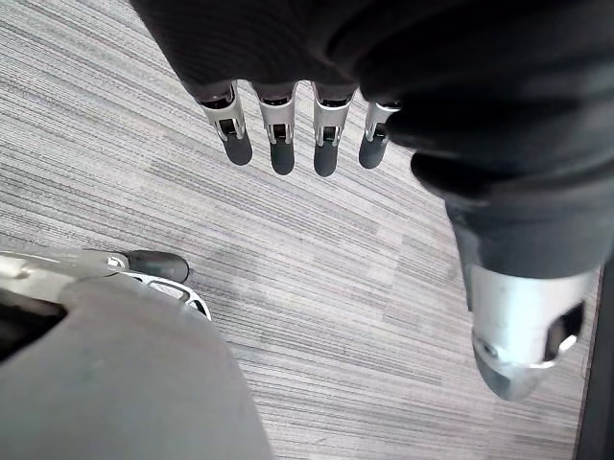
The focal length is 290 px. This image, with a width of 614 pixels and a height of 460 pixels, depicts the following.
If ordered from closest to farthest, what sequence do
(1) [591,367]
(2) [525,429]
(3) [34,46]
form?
(3) [34,46]
(2) [525,429]
(1) [591,367]

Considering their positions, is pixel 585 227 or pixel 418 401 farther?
pixel 418 401

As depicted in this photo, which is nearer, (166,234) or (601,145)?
(601,145)

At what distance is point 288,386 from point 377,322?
0.249m

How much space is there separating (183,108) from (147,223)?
22.8 centimetres

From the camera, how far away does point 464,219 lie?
72mm

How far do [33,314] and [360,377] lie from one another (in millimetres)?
658

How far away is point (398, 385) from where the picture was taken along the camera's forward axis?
713 mm

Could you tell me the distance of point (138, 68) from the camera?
52.6 centimetres

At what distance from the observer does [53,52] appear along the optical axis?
0.481 m

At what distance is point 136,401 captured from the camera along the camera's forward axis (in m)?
0.105

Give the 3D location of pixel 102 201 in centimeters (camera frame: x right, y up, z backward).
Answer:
(-36.5, 6.6, -49.9)

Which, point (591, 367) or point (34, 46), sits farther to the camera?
point (591, 367)

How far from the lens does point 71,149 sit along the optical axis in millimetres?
486

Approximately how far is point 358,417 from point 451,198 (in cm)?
72.8

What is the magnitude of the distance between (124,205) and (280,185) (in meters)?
0.288

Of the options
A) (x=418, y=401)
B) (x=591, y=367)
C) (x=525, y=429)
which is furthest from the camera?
(x=591, y=367)

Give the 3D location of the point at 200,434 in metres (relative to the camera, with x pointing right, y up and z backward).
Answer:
(-0.045, -0.076, -0.114)

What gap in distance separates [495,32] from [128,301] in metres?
0.193

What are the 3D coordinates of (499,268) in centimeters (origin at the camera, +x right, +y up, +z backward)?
(4.6, -0.7, -7.3)

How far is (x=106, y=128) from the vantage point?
50.5cm

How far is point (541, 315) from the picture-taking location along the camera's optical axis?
0.247 ft

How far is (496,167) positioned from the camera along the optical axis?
2.27 inches
